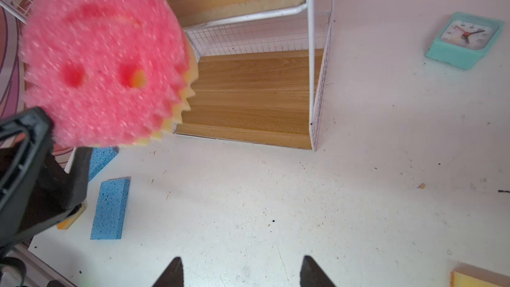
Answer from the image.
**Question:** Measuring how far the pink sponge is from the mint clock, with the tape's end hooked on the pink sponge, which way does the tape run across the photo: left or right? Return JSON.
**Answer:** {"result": "right"}

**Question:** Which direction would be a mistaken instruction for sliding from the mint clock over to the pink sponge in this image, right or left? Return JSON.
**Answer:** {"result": "right"}

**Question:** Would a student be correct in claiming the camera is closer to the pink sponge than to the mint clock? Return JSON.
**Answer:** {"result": "yes"}

